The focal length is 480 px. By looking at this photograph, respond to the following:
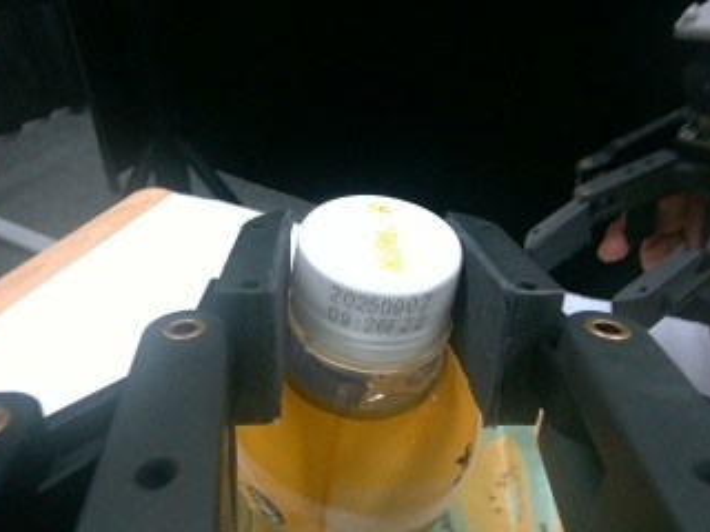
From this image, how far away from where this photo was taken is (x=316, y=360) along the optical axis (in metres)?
0.094

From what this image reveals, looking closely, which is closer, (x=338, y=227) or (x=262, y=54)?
(x=338, y=227)

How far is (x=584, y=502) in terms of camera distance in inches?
2.68

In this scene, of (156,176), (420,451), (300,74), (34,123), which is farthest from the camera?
(34,123)

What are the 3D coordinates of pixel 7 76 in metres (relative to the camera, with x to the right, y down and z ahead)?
(-1.456, -0.795, 1.941)

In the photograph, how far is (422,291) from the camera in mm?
84

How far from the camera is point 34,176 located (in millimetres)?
1802

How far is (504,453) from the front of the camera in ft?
0.631

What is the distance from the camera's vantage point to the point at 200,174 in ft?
4.707

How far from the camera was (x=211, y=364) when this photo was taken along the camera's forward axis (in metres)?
0.066

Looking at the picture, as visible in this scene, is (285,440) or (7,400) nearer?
(7,400)

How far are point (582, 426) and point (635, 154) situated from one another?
0.757 ft

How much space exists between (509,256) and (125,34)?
4.687 feet

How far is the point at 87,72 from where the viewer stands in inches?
46.53

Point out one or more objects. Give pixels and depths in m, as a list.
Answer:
- white cap [376, 271]: 0.087 m

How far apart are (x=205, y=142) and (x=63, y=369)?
119.7 cm

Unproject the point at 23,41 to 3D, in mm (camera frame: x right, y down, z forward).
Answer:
(-1396, -948, 1951)

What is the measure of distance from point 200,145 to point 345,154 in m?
0.513
